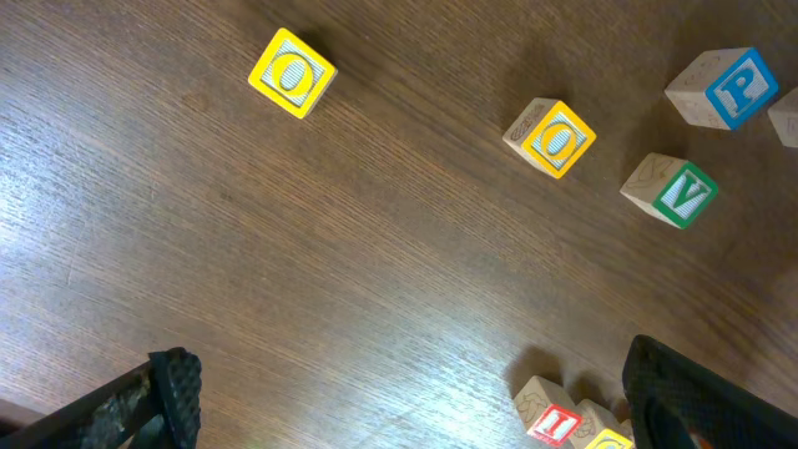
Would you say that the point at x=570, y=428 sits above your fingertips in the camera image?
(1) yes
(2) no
2

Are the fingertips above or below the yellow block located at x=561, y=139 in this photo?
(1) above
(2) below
2

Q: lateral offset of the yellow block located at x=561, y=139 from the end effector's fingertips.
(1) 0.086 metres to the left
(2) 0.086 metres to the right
2

